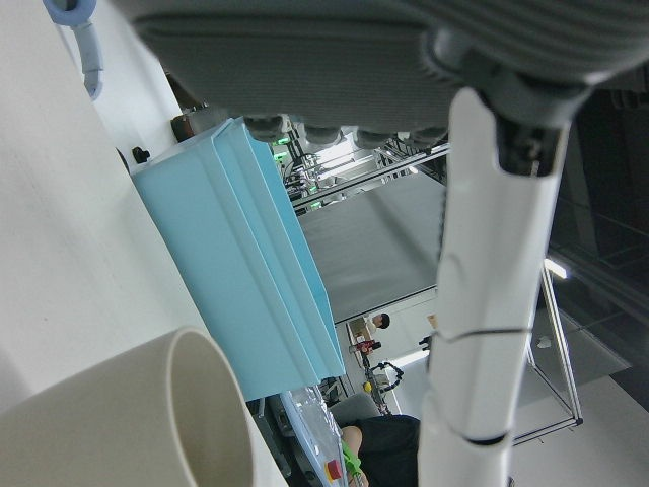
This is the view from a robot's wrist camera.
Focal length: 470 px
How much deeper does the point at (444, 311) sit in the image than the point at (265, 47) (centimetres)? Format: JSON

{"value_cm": 2.4}

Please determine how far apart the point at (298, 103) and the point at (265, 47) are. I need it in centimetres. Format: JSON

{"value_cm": 1.3}

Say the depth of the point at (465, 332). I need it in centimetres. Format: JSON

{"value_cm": 9.6}

